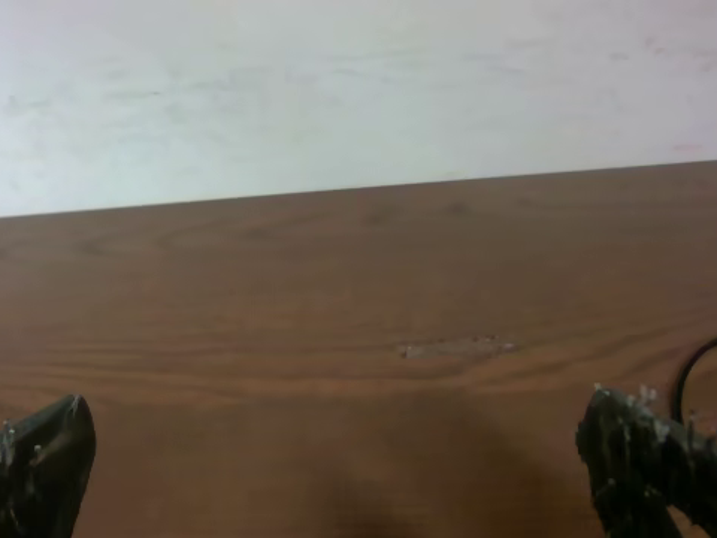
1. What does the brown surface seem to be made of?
It seems to be made of wood or a wood-look laminate.
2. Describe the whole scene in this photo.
A brown wood-grain surface fills most of the view, with a pale, slightly marked surface like a wall above it. Dark gripper fingers poke in at the lower left and lower right corners, and a thin black cord curves in at the right edge. The wooden surface is otherwise mostly bare, apart from a scuffed mark.
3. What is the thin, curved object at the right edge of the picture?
It looks like a black cable.
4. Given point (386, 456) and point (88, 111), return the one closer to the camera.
Point (386, 456) is nearer the lens.
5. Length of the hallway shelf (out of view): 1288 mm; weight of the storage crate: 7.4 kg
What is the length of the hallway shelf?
The hallway shelf is 1288 mm long.
